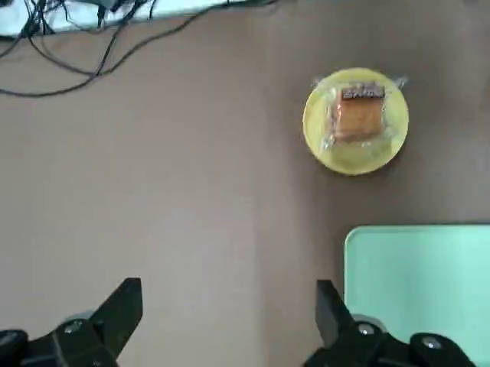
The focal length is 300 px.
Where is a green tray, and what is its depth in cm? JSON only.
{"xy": [417, 278], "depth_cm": 54.8}
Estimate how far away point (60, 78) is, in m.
0.570
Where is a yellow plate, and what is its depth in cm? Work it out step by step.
Location: (344, 158)
Edges: (355, 68), (355, 174)
Apparent size = 174 - 68 = 106 px
Real size: about 18.9 cm
Depth = focal length * real size / apparent size = 300 * 18.9 / 106 = 53.5 cm
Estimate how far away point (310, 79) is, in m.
0.545
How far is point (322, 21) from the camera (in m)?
0.539
